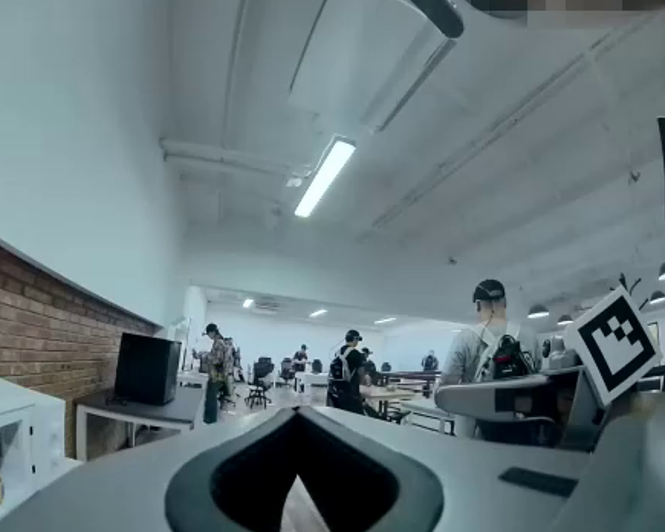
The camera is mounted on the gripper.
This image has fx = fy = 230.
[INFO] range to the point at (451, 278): 501.2 cm
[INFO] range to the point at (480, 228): 400.8 cm
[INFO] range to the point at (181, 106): 161.6 cm
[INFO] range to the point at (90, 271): 86.5 cm
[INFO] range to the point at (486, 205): 341.4 cm
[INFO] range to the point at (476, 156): 258.7 cm
